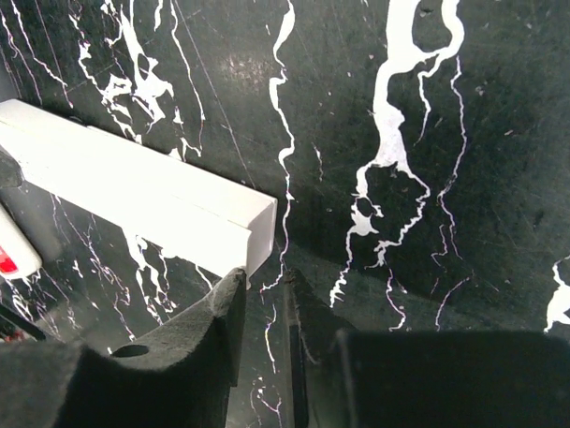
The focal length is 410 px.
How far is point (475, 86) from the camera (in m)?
0.103
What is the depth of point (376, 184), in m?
0.132
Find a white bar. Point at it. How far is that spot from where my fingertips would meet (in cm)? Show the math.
Where the fingertips would meet: at (261, 277), depth ≈ 14.9 cm
White bar: at (196, 213), depth ≈ 14.6 cm
Ahead = object depth - fingertip depth = 14.6 - 14.9 = -0.3 cm
Right of the fingertips ≈ -2.4 cm
Down from the fingertips ≈ -2.3 cm
Distance = √(ahead² + right² + down²) = √((-0.3)² + (-2.4)² + (-2.3)²) = 3.3 cm
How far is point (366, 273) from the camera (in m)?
0.154
